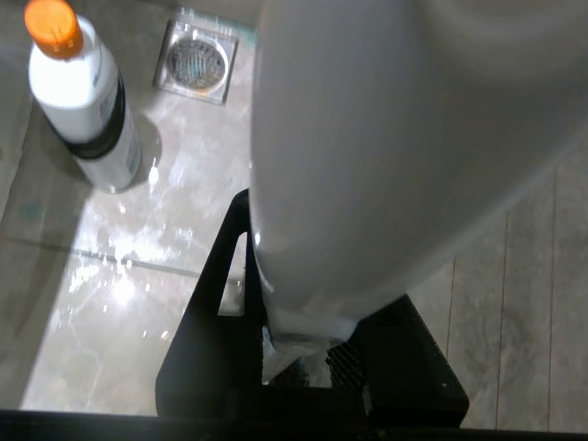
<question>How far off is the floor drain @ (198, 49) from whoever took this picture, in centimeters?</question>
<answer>55</answer>
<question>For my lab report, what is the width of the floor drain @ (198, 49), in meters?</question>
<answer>0.10</answer>
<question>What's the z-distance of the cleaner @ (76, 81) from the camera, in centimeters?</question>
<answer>27</answer>
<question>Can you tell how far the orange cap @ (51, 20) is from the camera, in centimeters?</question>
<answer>24</answer>
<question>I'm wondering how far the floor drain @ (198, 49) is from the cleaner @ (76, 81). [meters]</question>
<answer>0.32</answer>
